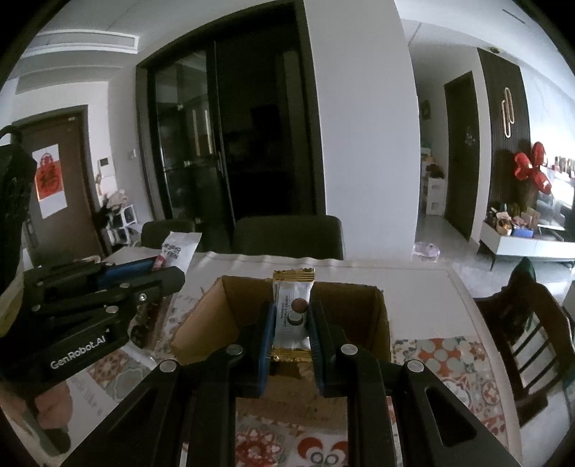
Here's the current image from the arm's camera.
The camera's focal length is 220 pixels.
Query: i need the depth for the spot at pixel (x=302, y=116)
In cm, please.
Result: about 126.4 cm
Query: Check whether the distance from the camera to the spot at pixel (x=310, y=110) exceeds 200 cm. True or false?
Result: false
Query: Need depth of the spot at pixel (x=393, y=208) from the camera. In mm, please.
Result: about 1244 mm
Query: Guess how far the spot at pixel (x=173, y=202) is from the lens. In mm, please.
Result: about 1793 mm
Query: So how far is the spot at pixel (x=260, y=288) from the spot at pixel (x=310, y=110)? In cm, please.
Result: about 116.8 cm
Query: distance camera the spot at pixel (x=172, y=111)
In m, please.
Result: about 1.393 m
